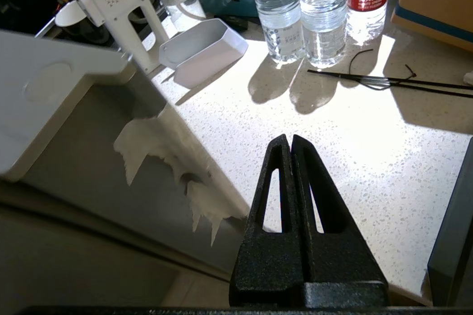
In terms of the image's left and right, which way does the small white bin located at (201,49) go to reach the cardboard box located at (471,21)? Right
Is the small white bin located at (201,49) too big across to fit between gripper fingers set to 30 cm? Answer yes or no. No
